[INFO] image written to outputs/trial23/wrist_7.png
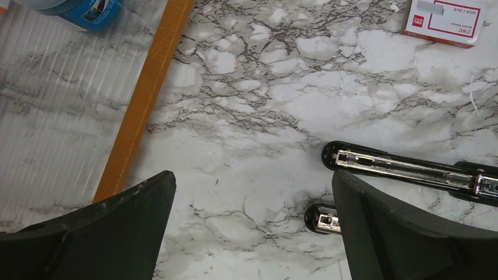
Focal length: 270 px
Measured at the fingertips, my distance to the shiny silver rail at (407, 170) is 161 mm.
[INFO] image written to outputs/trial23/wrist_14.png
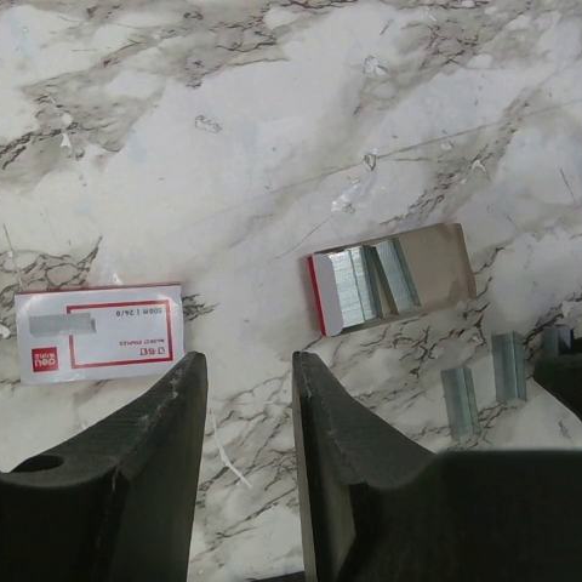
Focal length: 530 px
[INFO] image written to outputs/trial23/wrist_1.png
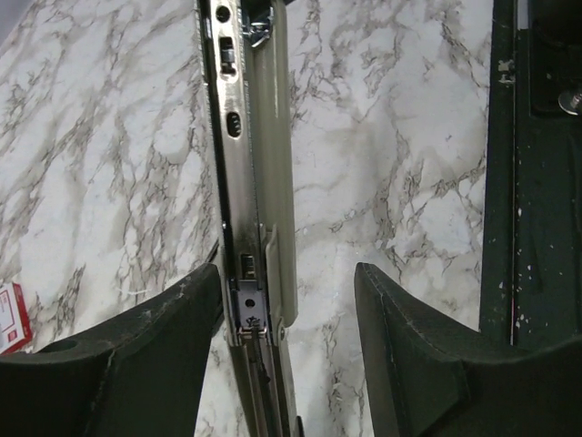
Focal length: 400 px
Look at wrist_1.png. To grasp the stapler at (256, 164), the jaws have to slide left.
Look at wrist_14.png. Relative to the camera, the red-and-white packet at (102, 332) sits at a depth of 223 mm.
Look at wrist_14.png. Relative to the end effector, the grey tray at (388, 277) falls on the right.
